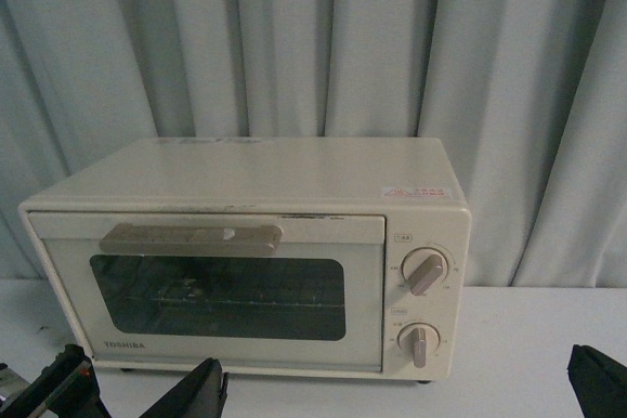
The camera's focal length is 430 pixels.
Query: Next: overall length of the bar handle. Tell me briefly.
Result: Somewhere around 13.4 centimeters.
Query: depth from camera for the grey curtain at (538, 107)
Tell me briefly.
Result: Somewhere near 46.8 centimeters.
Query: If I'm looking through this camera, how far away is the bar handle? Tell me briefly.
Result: Estimated at 31.7 centimeters.
